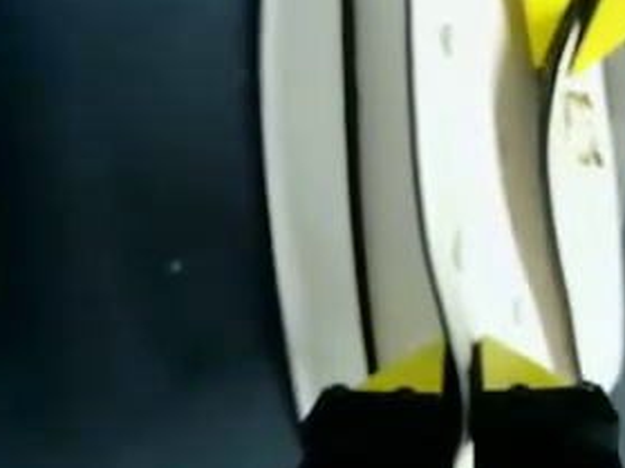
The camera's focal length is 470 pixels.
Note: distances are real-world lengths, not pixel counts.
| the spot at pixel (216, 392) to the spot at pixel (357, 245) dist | 61 millimetres |
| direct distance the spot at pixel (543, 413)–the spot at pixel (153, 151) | 105 millimetres |
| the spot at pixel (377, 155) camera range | 138 millimetres |
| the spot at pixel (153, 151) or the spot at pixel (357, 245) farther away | the spot at pixel (357, 245) |
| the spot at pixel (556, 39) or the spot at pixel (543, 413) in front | the spot at pixel (543, 413) |
